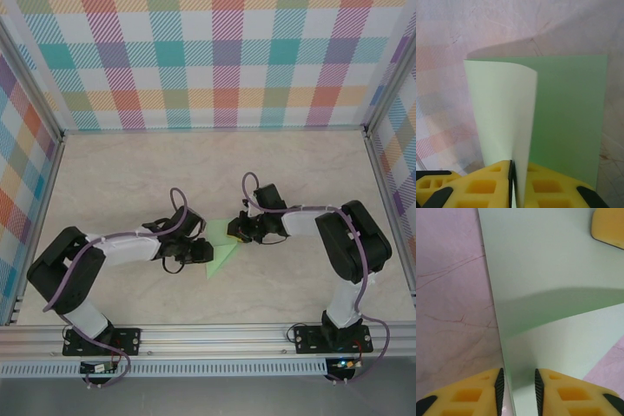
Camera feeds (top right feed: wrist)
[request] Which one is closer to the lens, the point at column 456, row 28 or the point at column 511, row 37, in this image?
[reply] The point at column 511, row 37.
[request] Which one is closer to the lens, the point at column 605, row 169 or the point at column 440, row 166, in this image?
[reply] The point at column 605, row 169.
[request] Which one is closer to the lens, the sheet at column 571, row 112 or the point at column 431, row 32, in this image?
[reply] The sheet at column 571, row 112.
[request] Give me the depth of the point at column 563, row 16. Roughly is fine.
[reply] Approximately 0.06 m.
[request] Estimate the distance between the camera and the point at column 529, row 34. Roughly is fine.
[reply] Approximately 0.08 m.
